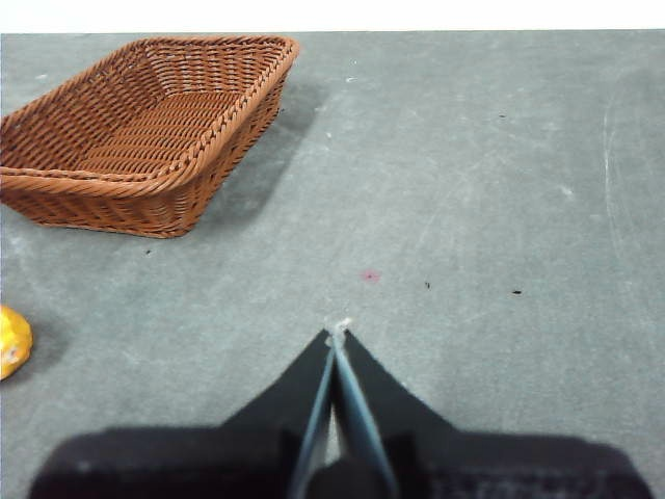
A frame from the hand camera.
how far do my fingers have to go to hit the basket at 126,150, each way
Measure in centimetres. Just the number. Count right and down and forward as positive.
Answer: -19.1, -0.2, +30.9
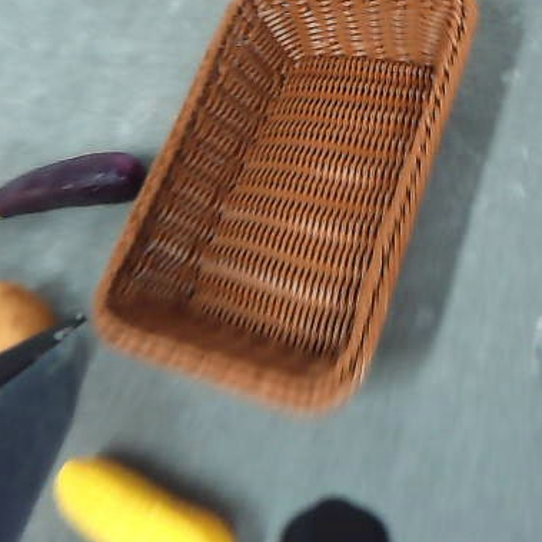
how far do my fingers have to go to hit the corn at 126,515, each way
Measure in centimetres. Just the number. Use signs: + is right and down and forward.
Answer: -11.6, +22.8, +17.0
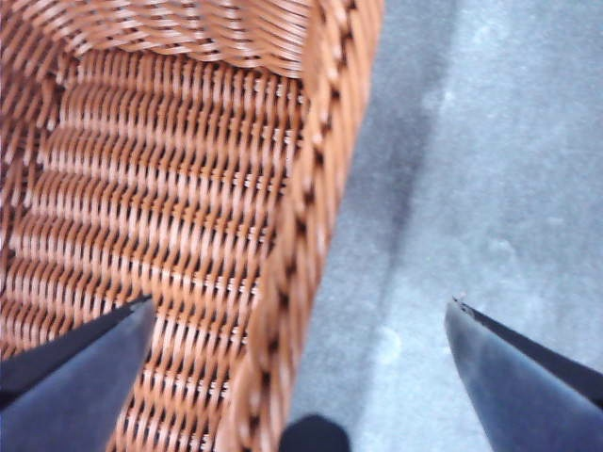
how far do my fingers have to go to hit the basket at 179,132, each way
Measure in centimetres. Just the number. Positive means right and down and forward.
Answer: -5.7, -4.3, +7.5
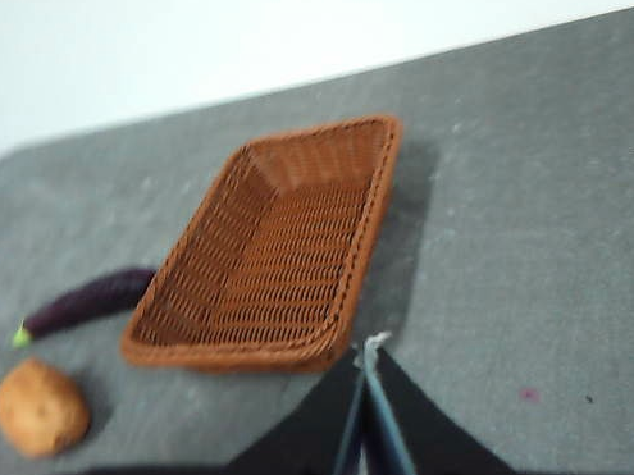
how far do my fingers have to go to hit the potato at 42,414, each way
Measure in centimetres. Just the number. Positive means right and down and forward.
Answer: -25.0, +20.6, +25.0
